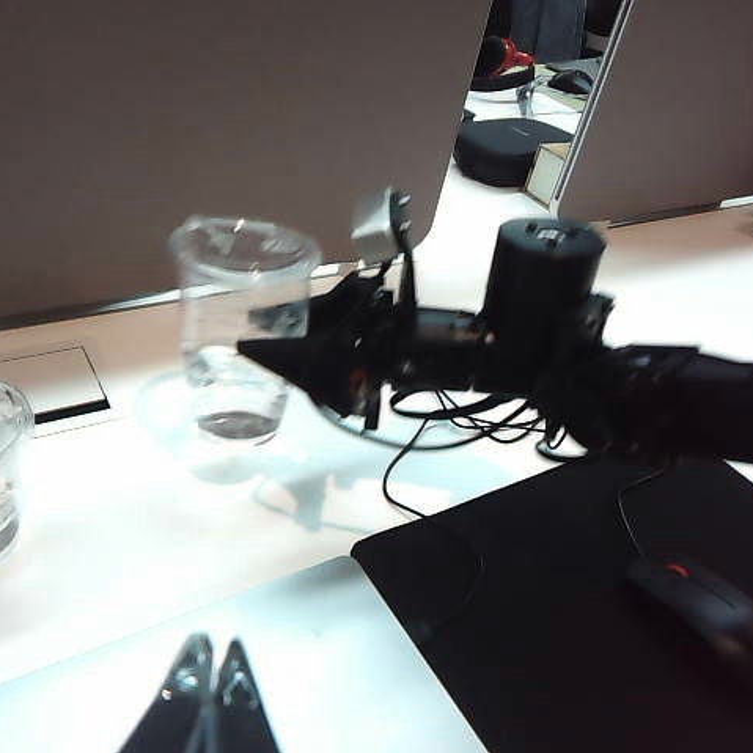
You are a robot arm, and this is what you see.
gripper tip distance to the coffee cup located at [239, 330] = 366 millimetres
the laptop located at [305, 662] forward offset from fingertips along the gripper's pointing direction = 224 millimetres
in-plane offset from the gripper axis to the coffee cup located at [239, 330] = Left by 24 millimetres; down by 114 millimetres
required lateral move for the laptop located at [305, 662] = Right
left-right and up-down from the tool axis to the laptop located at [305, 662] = Right by 18 millimetres; down by 271 millimetres
